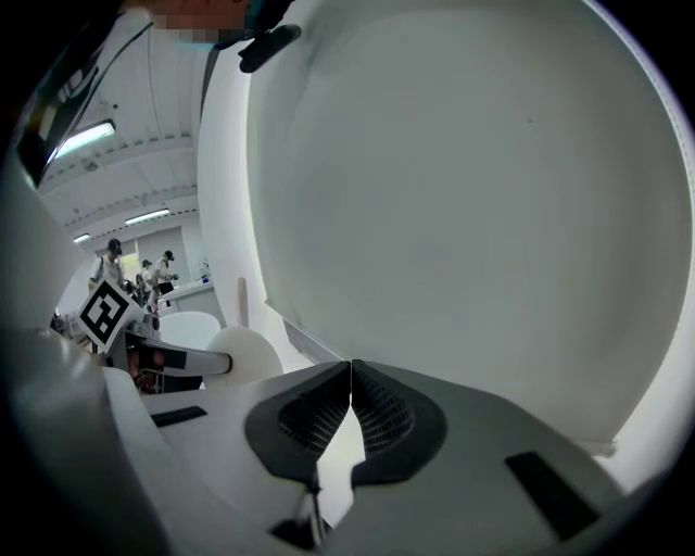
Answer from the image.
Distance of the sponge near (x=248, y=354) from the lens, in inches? 7.1 in from the camera.
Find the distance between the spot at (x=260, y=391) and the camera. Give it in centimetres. It's about 6.0 cm away.
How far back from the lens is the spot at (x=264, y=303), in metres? 0.581 m, roughly.
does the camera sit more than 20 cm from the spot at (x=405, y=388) no
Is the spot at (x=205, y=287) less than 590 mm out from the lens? no
